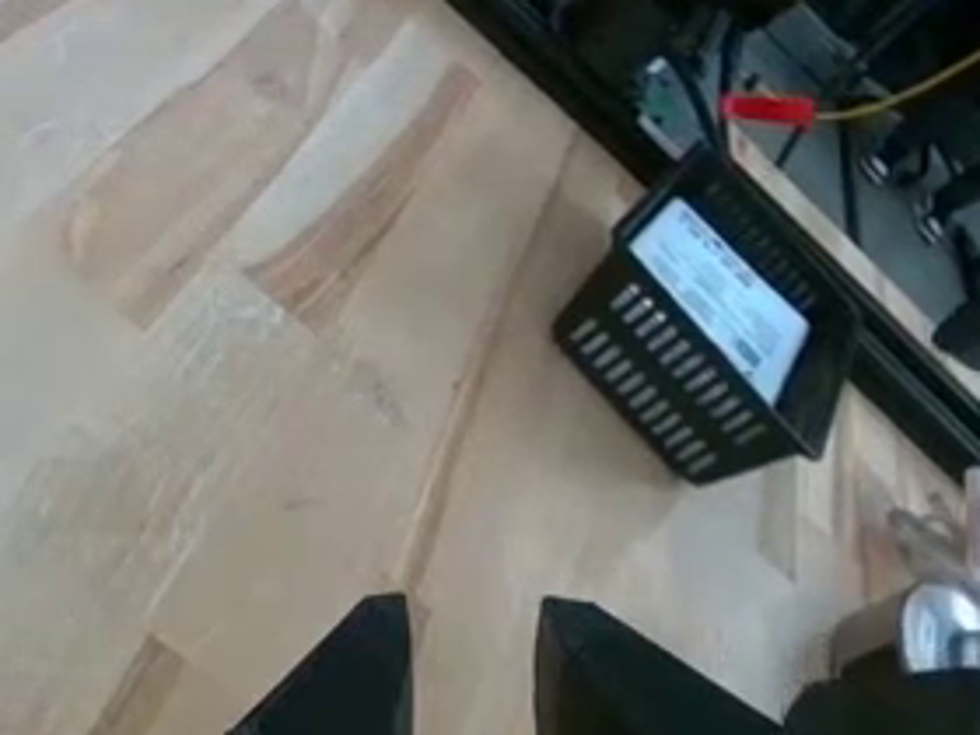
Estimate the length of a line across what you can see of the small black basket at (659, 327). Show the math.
Actual span: about 11.3 cm
Opposite edges: (616, 227), (823, 435)
Span in the image = sqrt((823 - 616)^2 + (435 - 227)^2) = 293 px
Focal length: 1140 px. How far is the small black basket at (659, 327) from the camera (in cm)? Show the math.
Distance from the camera = focal length * actual span / span in the image = 1140 * 11.3 / 293 = 44.0 cm
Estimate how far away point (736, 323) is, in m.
0.473
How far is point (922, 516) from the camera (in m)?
0.554
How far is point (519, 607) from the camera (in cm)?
35.5
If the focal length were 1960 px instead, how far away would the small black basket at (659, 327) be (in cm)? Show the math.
Distance from the camera = focal length * actual span / span in the image = 1960 * 11.3 / 293 = 75.6 cm
